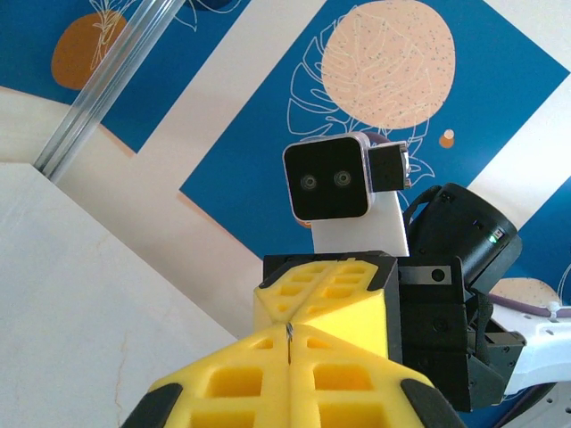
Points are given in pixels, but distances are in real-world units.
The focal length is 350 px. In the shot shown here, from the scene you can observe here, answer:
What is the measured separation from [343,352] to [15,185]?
66.9 cm

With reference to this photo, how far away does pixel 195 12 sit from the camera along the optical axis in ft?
2.163

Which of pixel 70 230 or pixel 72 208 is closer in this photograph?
pixel 70 230

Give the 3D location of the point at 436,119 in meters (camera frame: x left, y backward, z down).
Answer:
(-0.276, -0.640, -0.172)

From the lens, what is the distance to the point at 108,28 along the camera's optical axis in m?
0.607

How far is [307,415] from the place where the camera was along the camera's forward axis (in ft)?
0.178

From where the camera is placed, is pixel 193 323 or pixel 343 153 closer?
pixel 343 153

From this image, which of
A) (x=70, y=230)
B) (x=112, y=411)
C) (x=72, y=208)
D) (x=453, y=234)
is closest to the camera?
(x=453, y=234)

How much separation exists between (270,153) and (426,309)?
0.541 metres

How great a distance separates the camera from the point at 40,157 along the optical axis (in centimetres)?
68.1

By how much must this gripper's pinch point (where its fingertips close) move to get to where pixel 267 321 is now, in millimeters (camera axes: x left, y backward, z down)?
(8, -17, -1)

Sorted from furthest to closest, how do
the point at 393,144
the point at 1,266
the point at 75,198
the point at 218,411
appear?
1. the point at 75,198
2. the point at 1,266
3. the point at 393,144
4. the point at 218,411

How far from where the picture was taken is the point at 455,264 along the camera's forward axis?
16.7 centimetres

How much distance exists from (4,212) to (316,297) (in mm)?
559

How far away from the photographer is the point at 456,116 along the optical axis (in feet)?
2.087

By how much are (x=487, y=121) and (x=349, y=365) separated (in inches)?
27.22

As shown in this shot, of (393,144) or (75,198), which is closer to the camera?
(393,144)

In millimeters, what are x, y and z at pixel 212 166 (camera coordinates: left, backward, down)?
(143, -685, -92)

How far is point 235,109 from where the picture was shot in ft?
2.200

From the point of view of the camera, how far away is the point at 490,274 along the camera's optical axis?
0.237 metres

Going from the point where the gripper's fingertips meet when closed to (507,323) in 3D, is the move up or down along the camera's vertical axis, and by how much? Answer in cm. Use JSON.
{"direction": "down", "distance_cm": 5.5}

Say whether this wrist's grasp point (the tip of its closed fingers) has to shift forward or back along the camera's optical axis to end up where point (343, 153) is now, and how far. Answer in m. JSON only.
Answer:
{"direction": "forward", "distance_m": 0.081}

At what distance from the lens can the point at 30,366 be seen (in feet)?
1.125

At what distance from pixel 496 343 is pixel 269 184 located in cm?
48.8

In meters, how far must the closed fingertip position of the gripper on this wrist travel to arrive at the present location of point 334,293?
0.035

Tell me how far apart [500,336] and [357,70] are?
523mm

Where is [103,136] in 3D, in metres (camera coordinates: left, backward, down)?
(0.366, -0.699, -0.154)
